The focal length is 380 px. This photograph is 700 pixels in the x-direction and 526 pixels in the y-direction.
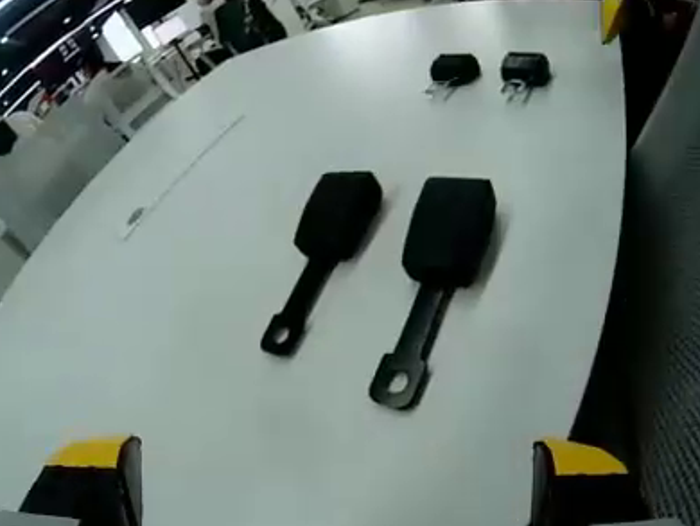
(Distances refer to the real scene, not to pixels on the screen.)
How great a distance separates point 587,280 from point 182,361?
0.300 m

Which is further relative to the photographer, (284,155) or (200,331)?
(284,155)

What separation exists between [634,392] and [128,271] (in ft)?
1.641

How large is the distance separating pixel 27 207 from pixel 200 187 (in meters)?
0.824

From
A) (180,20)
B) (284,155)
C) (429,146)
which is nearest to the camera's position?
(429,146)

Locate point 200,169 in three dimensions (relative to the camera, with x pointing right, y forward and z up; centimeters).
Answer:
(-21.2, 49.9, 13.2)

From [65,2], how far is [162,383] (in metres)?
6.115

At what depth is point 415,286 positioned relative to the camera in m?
0.244

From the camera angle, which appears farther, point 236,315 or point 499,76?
point 499,76

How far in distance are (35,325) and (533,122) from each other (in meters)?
0.733

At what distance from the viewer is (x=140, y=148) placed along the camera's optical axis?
0.742m

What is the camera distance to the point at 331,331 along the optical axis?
0.813ft

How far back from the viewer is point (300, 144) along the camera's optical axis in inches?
16.65

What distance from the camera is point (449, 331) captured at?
0.706 ft

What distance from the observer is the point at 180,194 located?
47.7cm

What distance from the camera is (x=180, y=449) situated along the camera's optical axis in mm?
230

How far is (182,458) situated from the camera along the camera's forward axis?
0.736ft

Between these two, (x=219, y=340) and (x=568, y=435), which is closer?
(x=568, y=435)

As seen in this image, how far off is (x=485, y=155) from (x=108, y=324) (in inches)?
16.55

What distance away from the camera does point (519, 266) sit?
0.725 ft

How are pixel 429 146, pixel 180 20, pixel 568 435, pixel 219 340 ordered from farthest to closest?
pixel 180 20 → pixel 429 146 → pixel 219 340 → pixel 568 435

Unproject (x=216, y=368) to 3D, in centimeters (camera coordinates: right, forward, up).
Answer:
(-9.9, 26.5, -8.0)

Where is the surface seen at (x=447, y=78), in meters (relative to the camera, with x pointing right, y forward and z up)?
(0.113, 0.387, 0.209)
